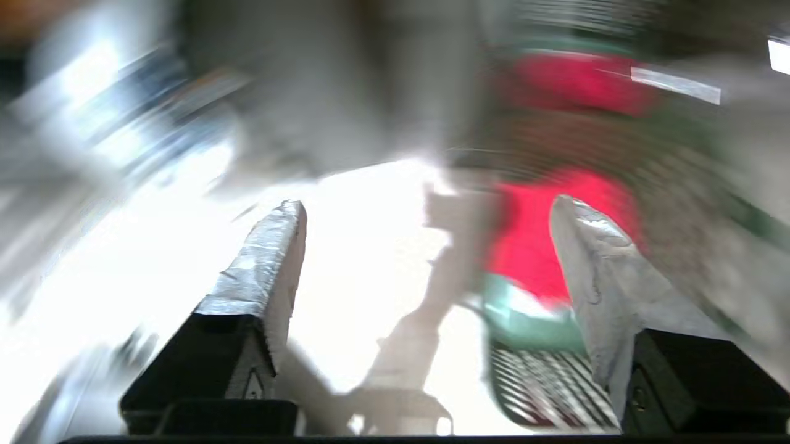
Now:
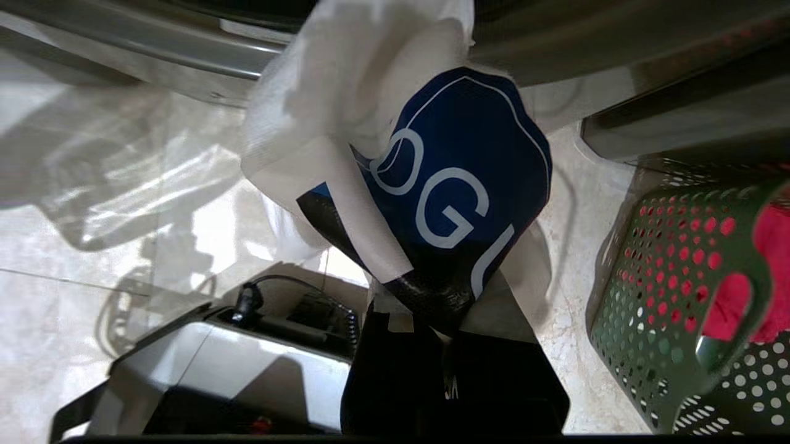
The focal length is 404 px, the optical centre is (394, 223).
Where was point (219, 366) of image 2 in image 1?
[90, 415]
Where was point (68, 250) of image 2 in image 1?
out of view
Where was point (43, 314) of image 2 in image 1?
out of view
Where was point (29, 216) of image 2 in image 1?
out of view
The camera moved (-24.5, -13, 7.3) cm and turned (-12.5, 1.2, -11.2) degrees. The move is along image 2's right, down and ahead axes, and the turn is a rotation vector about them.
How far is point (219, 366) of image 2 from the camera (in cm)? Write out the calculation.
Same point in image 1: (90, 415)
Lens distortion: small
Corrected for the turn = (90, 415) rotated by (12.5, -1.2, 11.2) degrees = (73, 260)
Shift in x = 73 - 219 = -146 px
Pixels from centre = 73 - 394 = -321 px
Depth = (focal length * move right - pixels from centre * move ahead) / shift = (404 * (-24.5) - (-321) * 7.3) / (-146) = (-9898 - (-2343.3)) / (-146) = -7554.7 / (-146) = 51.7 cm
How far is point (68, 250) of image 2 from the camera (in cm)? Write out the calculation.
Same point in image 1: out of view, so can't triangulate
Depth: about 78.9 cm
